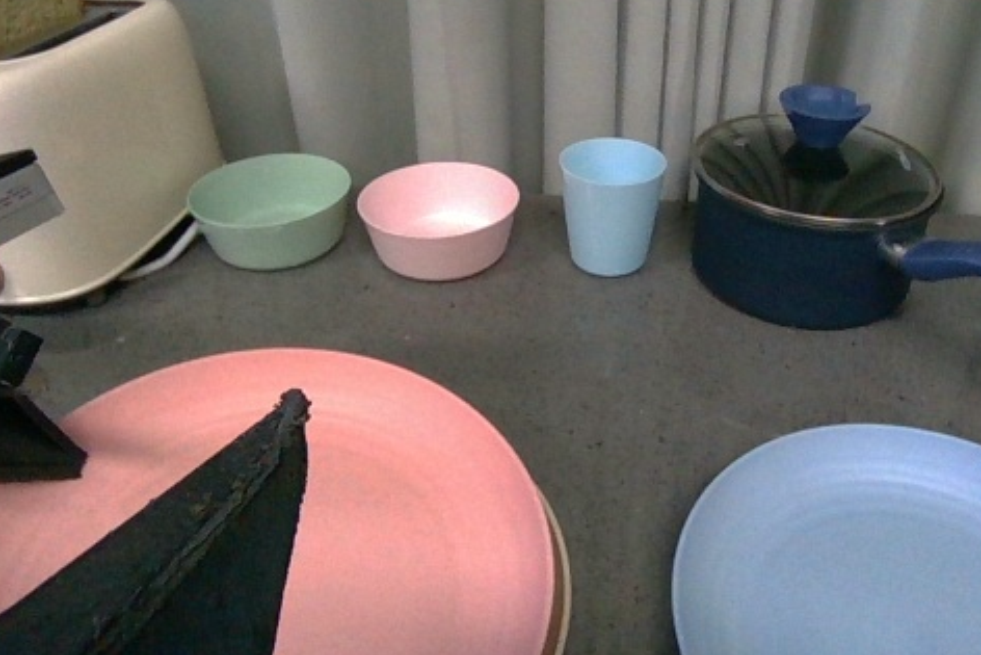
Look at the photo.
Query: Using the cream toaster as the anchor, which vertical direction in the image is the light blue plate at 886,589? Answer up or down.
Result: Down
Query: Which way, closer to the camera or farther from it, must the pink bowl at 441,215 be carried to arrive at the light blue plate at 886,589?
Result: Closer
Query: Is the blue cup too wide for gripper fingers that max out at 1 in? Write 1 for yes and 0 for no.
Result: 1
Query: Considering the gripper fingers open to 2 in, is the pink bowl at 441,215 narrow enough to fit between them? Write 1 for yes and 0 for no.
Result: 0
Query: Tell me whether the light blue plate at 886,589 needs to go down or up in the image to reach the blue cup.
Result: Up
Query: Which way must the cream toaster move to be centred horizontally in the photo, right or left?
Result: Right
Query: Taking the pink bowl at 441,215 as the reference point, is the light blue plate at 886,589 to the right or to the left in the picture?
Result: Right
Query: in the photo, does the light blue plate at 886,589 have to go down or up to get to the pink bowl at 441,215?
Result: Up
